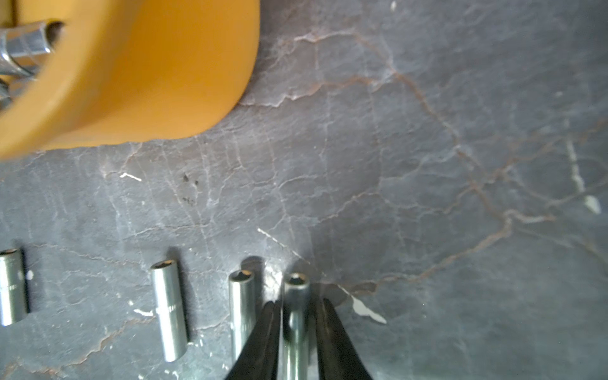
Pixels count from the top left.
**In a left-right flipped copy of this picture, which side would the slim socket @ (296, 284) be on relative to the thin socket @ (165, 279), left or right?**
left

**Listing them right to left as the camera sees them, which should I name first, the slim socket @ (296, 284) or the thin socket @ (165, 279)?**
the slim socket

